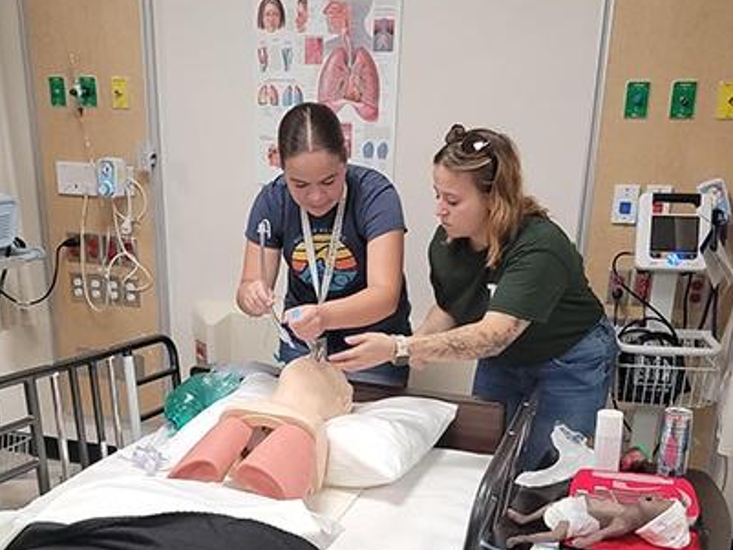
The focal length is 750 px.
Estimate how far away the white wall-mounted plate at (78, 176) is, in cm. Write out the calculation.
Edges: (55, 178), (97, 178)
Real span ≈ 15.9 cm
Span in pixels = 97 - 55 = 42 px
Depth = focal length × real span / span in pixels = 750 × 15.9 / 42 = 283.9 cm
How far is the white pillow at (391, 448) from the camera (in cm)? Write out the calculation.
Edges: (327, 424), (450, 424)
Real span ≈ 26.5 cm
Span in pixels = 450 - 327 = 123 px
Depth = focal length × real span / span in pixels = 750 × 26.5 / 123 = 161.6 cm
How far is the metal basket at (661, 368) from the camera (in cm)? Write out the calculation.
Edges: (617, 368), (720, 368)
Real span ≈ 28.1 cm
Span in pixels = 720 - 617 = 103 px
Depth = focal length × real span / span in pixels = 750 × 28.1 / 103 = 204.6 cm
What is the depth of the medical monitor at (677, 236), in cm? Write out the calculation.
Edges: (675, 191), (675, 272)
Real span ≈ 22.3 cm
Span in pixels = 272 - 191 = 81 px
Depth = focal length × real span / span in pixels = 750 × 22.3 / 81 = 206.5 cm
